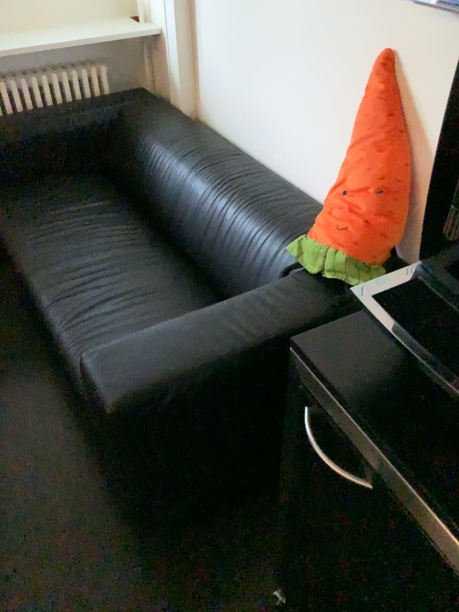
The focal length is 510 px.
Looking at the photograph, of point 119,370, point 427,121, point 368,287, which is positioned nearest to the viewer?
point 368,287

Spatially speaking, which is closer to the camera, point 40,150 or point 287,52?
point 287,52

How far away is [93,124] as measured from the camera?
7.39ft

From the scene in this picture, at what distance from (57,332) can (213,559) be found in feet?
2.55

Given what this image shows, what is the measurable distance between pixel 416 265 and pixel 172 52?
2.00 m

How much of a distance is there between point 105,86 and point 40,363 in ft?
4.81

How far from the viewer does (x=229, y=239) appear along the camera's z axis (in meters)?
1.61

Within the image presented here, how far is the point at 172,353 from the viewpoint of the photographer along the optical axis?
1.09m

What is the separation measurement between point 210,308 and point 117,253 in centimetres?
71

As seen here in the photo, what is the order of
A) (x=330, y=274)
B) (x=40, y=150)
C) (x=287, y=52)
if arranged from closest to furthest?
1. (x=330, y=274)
2. (x=287, y=52)
3. (x=40, y=150)

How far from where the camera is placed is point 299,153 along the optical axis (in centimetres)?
162

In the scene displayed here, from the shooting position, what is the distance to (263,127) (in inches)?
70.2

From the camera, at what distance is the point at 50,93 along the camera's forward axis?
7.89ft

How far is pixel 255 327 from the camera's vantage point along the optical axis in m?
1.14

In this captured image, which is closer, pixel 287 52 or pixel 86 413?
pixel 86 413

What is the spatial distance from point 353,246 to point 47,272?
1.04 m

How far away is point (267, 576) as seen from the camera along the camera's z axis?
53.1 inches

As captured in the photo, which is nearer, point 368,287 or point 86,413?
point 368,287

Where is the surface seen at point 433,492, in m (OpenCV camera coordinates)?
(0.23, 0.21, 0.56)

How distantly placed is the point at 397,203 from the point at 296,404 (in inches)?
23.2

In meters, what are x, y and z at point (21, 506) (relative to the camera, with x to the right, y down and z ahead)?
(-0.62, 0.62, 1.51)

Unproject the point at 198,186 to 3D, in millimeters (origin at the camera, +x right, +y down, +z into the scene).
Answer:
(-104, -391, 1757)

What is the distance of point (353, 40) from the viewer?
1257 mm
